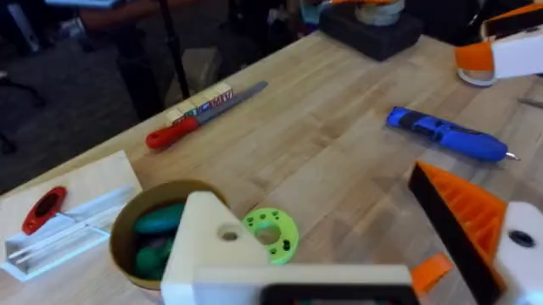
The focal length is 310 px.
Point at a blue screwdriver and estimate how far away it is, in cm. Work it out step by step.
Pixel: (472, 142)
Edges: (450, 148), (458, 124)
Size in pixels = √((458 - 450)² + (148 - 124)²) = 25 px
Actual size ≈ 4.5 cm
Distance from the camera = focal length × actual size / size in pixels = 310 × 4.5 / 25 = 55.8 cm
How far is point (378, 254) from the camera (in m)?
0.44
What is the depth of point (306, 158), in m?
0.57
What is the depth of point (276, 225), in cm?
45.6
